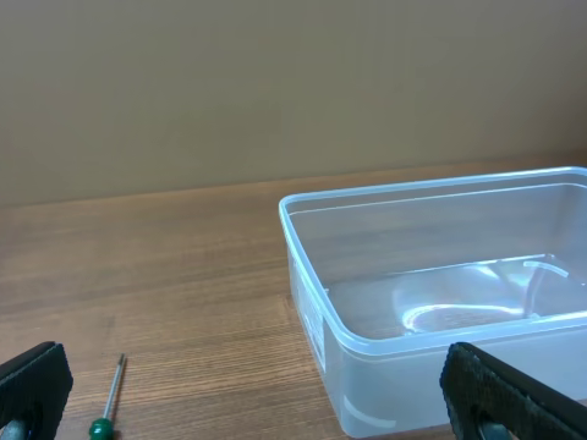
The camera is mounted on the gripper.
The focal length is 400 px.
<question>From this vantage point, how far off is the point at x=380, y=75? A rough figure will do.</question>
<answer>around 603 millimeters</answer>
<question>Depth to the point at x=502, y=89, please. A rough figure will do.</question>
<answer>around 665 millimeters</answer>
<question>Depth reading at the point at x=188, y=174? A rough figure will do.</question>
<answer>around 597 millimeters</answer>
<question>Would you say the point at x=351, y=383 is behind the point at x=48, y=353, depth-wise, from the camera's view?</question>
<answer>yes</answer>
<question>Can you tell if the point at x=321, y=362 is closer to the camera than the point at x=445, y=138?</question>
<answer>yes</answer>
